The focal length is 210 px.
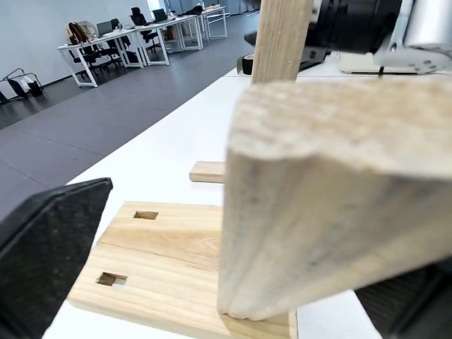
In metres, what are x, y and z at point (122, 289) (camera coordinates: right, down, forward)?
(-0.111, 0.117, 0.228)

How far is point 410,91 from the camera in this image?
0.036 m

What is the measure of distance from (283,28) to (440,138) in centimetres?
17.1

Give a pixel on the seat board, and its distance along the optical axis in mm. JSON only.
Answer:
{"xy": [163, 247], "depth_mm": 263}

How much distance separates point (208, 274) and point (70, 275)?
18.0 cm

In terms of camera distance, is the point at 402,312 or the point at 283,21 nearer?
the point at 402,312

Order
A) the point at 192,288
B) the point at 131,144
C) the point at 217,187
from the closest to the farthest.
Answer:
the point at 192,288
the point at 217,187
the point at 131,144

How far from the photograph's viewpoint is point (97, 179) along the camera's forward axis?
85 millimetres

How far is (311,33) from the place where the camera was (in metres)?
0.226

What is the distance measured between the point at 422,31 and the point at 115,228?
39.6 cm

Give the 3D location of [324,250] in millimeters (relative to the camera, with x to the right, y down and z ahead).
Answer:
(20, 14, 43)

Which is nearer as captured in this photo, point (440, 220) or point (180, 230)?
point (440, 220)

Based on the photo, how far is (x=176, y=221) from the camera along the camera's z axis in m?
0.293

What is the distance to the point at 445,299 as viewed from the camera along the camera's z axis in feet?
0.129

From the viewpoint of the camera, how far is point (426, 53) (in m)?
0.192

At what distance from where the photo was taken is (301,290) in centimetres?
6.2

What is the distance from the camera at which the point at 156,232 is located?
0.923 feet

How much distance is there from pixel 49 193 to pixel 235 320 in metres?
0.188
